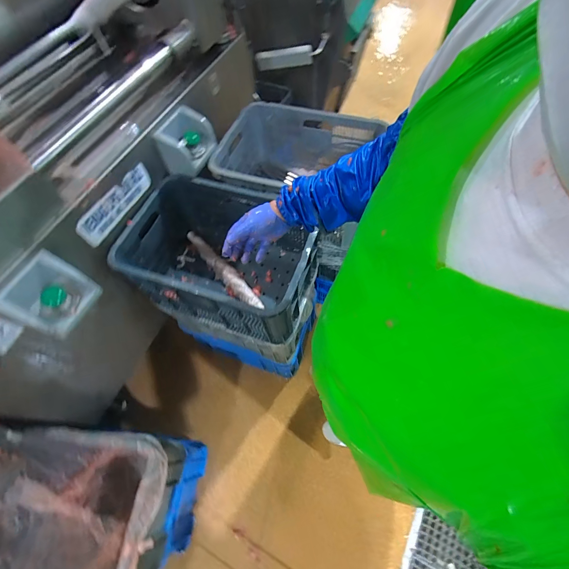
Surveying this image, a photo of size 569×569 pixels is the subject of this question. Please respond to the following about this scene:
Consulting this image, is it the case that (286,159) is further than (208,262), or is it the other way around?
(286,159)

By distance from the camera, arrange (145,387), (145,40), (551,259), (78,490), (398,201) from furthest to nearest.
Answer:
(145,387) > (145,40) > (78,490) > (398,201) > (551,259)

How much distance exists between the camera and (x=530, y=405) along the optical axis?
5.92 inches

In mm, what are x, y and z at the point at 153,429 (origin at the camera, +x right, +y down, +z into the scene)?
(-553, 613, 1276)

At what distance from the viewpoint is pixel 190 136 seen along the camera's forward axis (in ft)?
2.959

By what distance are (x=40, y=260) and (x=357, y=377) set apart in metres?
0.707

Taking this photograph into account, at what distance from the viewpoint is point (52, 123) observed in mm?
956

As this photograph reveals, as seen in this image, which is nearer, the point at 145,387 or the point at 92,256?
the point at 92,256

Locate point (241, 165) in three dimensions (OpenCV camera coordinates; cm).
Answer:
(-16.2, -45.2, 114.1)

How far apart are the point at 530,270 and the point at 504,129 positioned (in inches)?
3.33

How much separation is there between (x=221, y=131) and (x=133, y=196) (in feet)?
1.686

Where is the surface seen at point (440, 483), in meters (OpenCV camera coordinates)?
(0.097, 0.124, 0.187)

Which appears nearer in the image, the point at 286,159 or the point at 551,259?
the point at 551,259

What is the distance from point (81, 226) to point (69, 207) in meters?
0.052

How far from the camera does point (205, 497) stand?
3.779ft

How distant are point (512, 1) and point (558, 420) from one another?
26.7cm

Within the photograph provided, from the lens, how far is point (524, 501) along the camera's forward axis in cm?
14.1

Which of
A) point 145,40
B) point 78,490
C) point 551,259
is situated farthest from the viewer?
point 145,40

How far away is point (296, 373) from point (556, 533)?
4.046 ft

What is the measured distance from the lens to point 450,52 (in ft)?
0.803

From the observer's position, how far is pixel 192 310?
3.160ft

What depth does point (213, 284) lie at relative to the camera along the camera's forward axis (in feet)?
3.350

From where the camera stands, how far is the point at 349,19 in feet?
4.583
